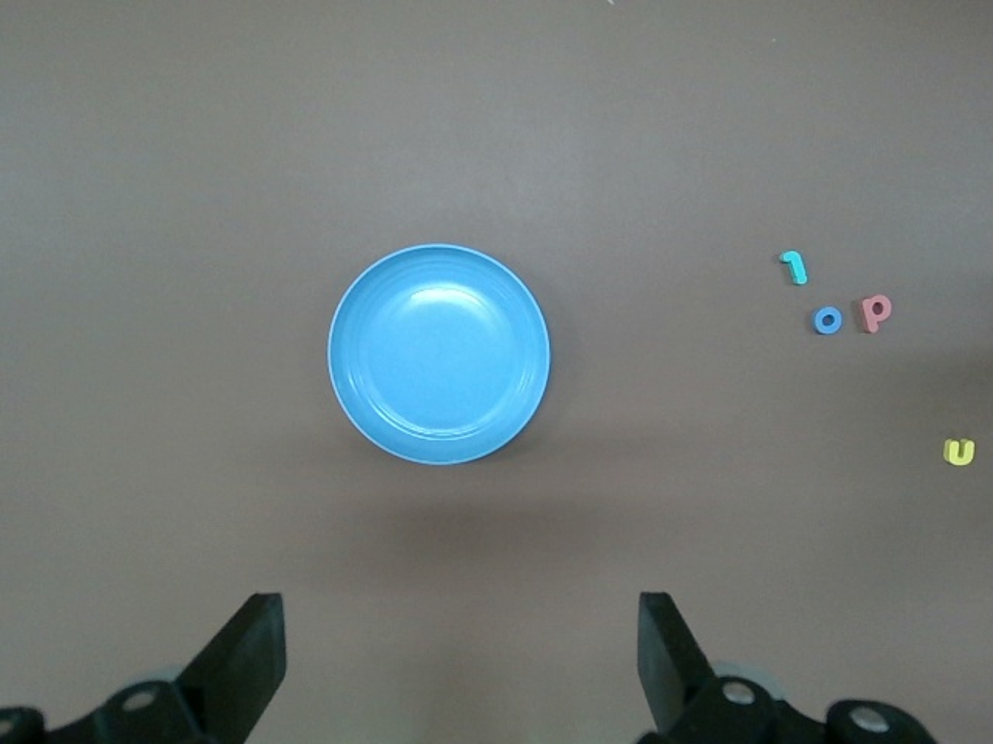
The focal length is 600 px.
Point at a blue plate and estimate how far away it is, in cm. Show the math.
Position in the image: (439, 357)
Edges: (329, 354), (550, 354)
Apparent size = 550 − 329 = 221 px
True size ≈ 19.7 cm
Distance = focal length × true size ÷ apparent size = 600 × 19.7 ÷ 221 = 53.5 cm
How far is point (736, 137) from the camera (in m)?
0.534
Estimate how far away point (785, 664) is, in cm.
60.1
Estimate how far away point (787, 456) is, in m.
0.573
